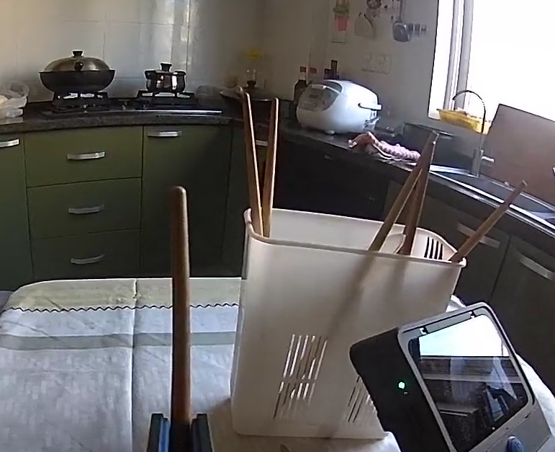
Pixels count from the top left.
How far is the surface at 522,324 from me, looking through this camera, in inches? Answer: 35.5 inches
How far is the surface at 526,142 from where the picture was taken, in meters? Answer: 1.359 meters
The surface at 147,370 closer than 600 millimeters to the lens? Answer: Yep
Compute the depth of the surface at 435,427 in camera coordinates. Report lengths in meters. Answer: 0.143 meters
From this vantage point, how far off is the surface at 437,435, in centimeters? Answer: 14.2 centimeters
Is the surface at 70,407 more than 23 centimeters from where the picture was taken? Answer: Yep
